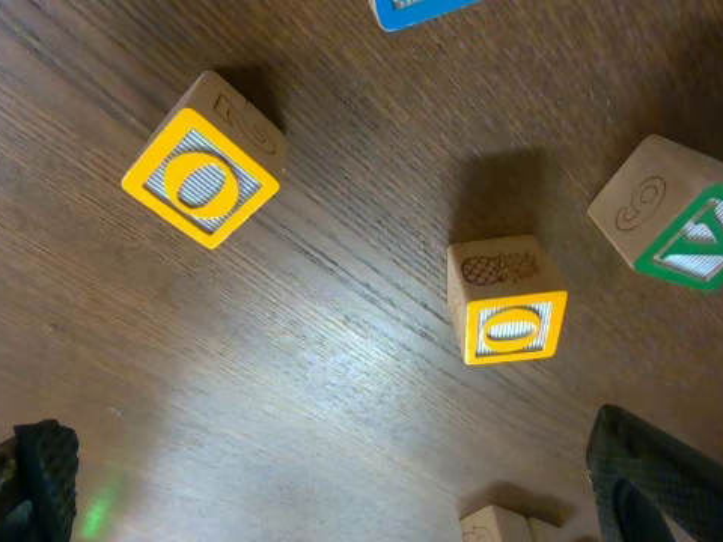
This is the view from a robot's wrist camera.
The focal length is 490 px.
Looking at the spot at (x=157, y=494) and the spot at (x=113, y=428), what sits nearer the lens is the spot at (x=113, y=428).
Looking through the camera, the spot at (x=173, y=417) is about 0.232 m away.
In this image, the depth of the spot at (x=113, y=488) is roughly 0.271 m.
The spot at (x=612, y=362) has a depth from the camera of 0.221 m.
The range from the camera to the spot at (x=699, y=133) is 0.156 m.
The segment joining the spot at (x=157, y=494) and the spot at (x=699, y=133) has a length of 0.308 m.
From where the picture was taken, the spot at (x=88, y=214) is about 0.158 m away.
